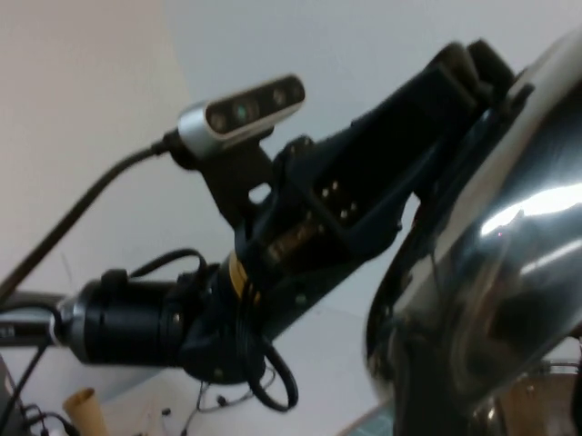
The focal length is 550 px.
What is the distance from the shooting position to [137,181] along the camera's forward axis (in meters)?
1.132

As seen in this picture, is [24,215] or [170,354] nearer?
[170,354]

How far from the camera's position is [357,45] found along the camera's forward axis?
84.3cm

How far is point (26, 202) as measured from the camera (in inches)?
39.98

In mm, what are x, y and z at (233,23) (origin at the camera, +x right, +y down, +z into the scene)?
(-103, -381, 1020)

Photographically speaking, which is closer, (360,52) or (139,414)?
(360,52)

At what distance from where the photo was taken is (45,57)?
1.007 meters

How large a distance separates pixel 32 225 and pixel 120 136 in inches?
9.44

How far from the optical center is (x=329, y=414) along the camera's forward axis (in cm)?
90.5

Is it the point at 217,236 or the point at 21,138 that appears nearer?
the point at 21,138

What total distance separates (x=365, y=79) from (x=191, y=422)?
2.256ft

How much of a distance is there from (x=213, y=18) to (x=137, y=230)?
44.5 cm

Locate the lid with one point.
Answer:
[491,272]

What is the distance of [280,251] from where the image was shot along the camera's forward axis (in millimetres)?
276

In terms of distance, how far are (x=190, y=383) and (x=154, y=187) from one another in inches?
16.75

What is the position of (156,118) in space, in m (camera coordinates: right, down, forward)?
(-0.275, -0.232, 1.152)

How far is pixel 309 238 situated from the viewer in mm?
267

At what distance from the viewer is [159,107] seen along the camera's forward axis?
1.153 metres
